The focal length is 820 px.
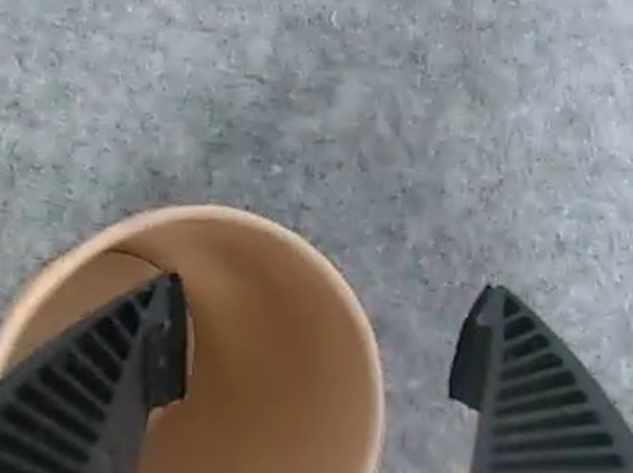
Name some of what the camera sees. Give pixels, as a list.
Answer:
- open-mouthed cup [236,434]

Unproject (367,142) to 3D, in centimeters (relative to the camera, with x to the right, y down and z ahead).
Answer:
(1.5, -2.8, 24.6)

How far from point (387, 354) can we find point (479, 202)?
5.6 centimetres

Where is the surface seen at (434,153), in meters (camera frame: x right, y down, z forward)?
(0.036, -0.026, 0.255)

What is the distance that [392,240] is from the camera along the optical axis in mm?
253

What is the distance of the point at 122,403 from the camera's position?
10.9cm

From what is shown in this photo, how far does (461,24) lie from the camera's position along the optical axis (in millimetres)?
254

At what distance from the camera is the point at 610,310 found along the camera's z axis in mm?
288

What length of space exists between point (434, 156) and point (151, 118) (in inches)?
3.51

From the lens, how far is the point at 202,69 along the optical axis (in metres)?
0.224

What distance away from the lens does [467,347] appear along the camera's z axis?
124 millimetres

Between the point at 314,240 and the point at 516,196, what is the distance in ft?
0.232

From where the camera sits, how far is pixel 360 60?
0.242 metres

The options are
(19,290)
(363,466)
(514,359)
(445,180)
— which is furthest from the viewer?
(445,180)

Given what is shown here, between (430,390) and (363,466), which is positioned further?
(430,390)

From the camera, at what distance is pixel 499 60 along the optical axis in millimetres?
261

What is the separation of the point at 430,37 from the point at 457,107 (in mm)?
24

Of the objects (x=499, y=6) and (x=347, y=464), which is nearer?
(x=347, y=464)
